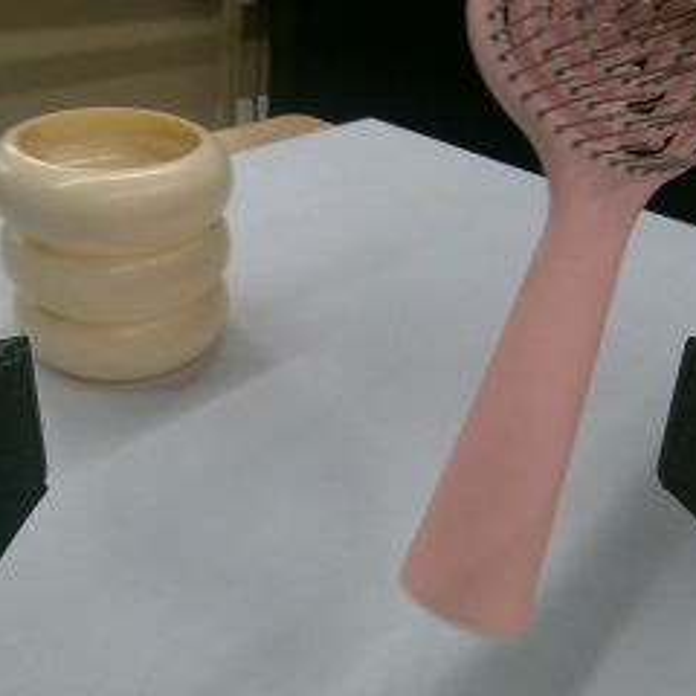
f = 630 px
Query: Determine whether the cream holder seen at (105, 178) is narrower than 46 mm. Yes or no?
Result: no
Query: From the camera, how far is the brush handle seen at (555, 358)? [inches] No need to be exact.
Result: 6 in
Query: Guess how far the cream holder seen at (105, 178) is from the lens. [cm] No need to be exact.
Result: 24 cm
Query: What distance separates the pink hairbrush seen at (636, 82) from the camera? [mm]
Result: 136 mm
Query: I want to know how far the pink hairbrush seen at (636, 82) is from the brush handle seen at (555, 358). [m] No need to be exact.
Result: 0.06 m
